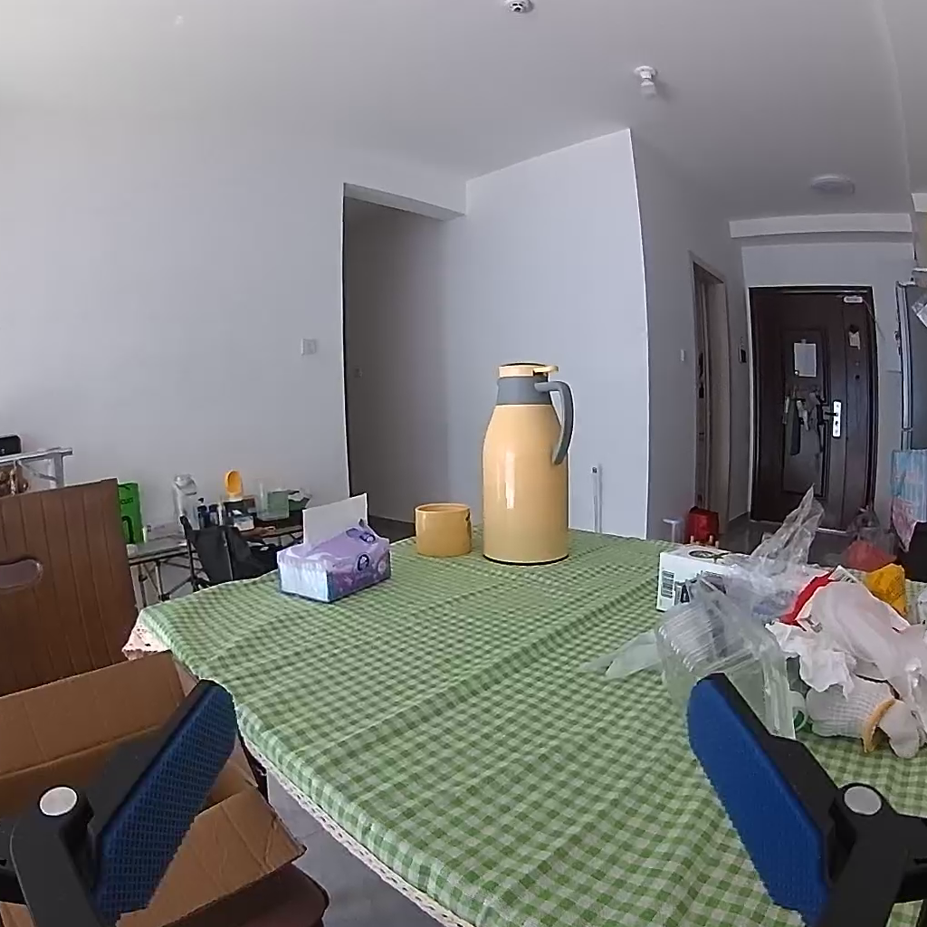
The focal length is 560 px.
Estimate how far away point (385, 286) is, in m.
4.263
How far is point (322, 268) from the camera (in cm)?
293.4
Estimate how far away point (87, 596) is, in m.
0.695
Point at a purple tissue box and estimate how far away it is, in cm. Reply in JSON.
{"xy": [351, 560], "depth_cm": 73.5}
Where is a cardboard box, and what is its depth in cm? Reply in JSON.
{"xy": [23, 745], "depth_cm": 41.8}
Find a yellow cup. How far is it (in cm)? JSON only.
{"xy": [442, 524], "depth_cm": 92.8}
